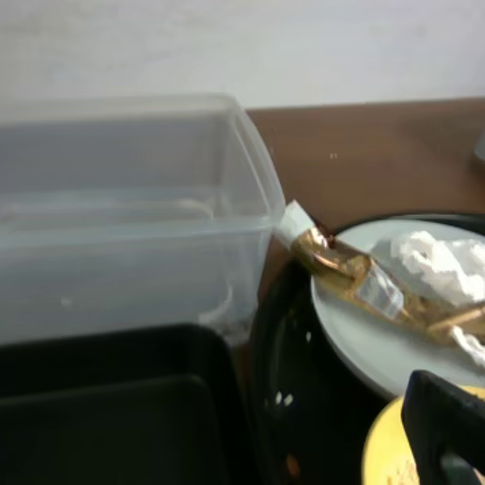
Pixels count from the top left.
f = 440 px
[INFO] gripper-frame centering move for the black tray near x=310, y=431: 0.069 meters right, then 0.137 meters down.
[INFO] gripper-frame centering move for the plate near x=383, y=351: 0.129 meters right, then 0.123 meters down.
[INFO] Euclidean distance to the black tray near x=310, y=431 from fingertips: 0.188 meters.
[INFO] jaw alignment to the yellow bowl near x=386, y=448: 0.094 meters right, then 0.110 meters down.
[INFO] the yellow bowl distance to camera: 0.210 meters.
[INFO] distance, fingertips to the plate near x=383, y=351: 0.241 meters.
